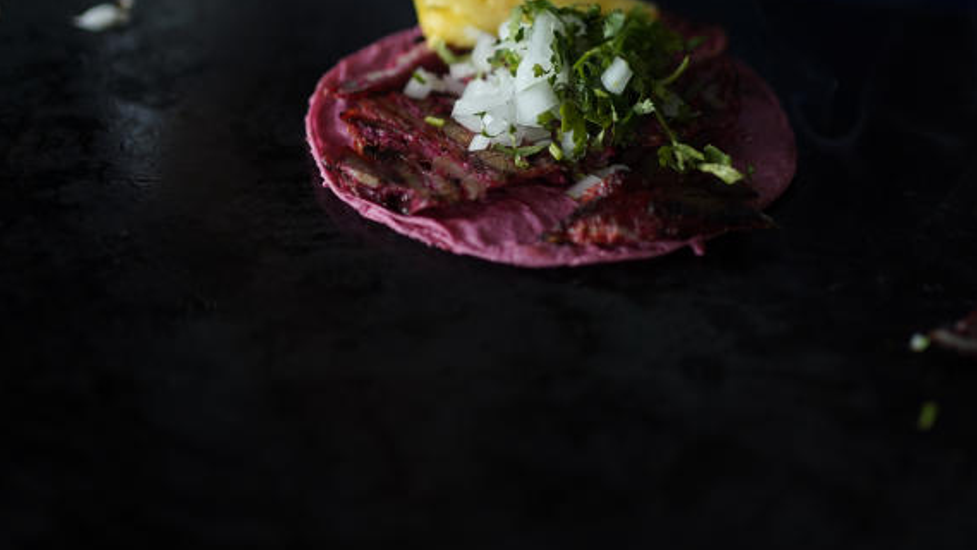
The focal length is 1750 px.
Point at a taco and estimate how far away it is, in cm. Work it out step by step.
Pixel: (548, 122)
Opposite edges: (311, 98), (792, 146)
Size in the image = √((792 − 311)² + (146 − 98)²) = 483 px
Real size ≈ 12.3 cm
Distance from the camera = focal length × real size / size in the image = 1750 × 12.3 / 483 = 44.6 cm
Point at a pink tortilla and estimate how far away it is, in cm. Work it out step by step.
Pixel: (531, 205)
Opposite edges: (321, 171), (792, 177)
Size in the image = √((792 − 321)² + (177 − 171)²) = 471 px
Real size ≈ 11.7 cm
Distance from the camera = focal length × real size / size in the image = 1750 × 11.7 / 471 = 43.5 cm
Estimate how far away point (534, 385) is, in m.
0.380
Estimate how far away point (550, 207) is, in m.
0.431
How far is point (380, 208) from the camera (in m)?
0.424
